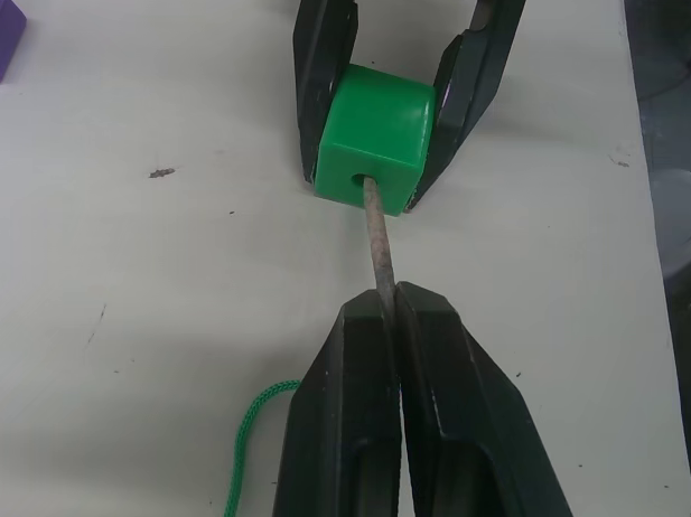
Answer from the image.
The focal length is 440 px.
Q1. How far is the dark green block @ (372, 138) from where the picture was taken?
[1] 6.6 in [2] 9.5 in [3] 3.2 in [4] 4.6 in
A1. 4

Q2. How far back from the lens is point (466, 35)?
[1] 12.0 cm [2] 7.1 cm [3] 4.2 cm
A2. 1

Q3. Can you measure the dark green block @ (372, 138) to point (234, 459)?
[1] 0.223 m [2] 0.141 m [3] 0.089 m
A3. 3

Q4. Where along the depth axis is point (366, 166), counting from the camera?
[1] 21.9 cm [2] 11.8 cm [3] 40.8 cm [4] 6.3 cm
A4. 2

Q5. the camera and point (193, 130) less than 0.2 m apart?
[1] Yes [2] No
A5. 1

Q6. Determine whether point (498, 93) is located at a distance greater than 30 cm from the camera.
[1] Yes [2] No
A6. 2

